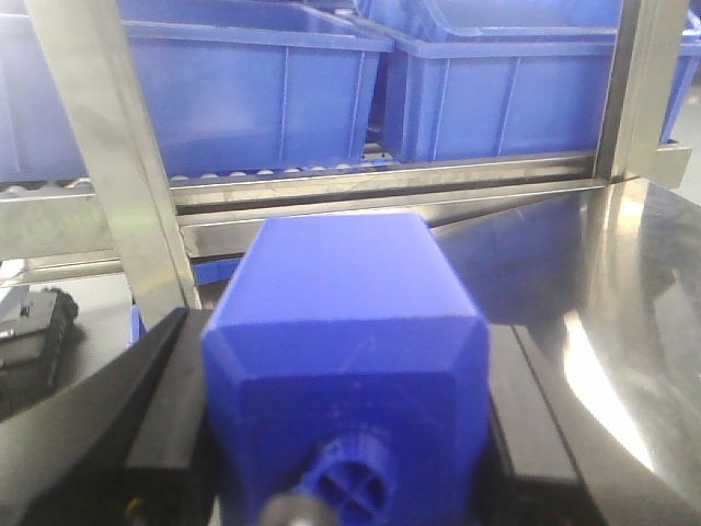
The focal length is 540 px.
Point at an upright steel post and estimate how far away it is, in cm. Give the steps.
Location: (121, 164)
Edges: (85, 165), (156, 139)
Span in pixels = sqrt((156 - 85)**2 + (165 - 139)**2) = 76 px
Physical span ~ 6.6 cm
Depth = focal length * physical span / span in pixels = 540 * 6.6 / 76 = 46.9 cm
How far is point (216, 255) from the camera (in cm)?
61.3
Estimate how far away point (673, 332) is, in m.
0.477
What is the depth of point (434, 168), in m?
0.698
